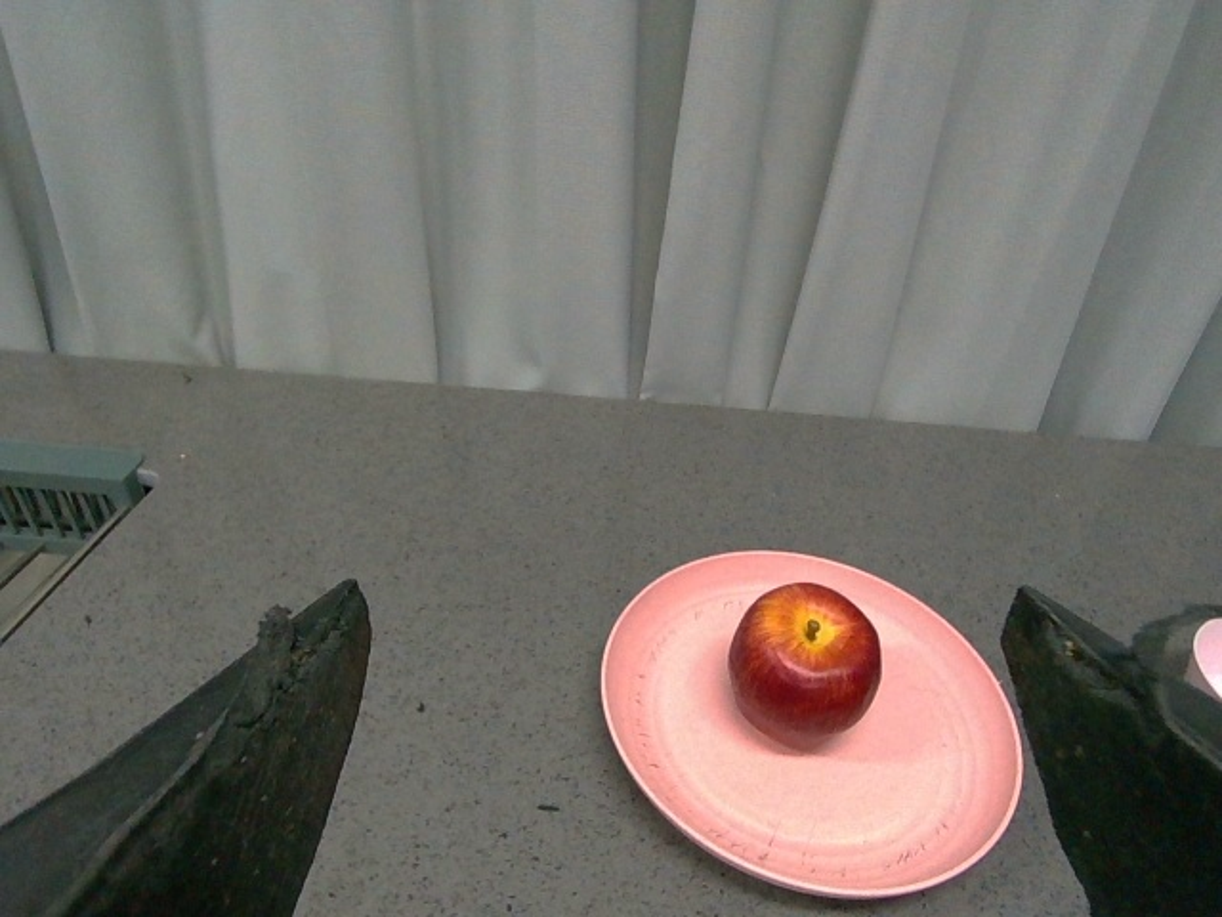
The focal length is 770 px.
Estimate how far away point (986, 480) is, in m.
0.674
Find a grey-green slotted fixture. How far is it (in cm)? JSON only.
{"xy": [56, 501], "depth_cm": 61.8}
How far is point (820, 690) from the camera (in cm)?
37.7
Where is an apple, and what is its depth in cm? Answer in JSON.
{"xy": [802, 663], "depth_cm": 38.1}
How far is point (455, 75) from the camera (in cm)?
61.1
